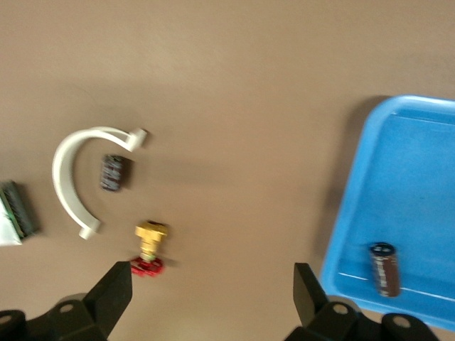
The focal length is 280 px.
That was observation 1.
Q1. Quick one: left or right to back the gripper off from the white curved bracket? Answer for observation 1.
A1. right

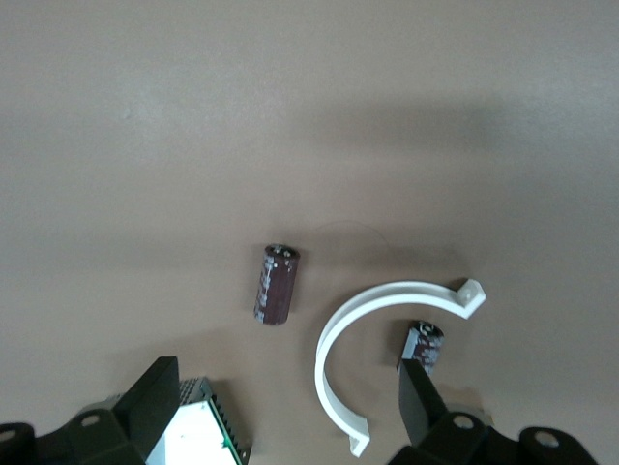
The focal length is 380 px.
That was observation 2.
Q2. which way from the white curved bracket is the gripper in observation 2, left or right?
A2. left

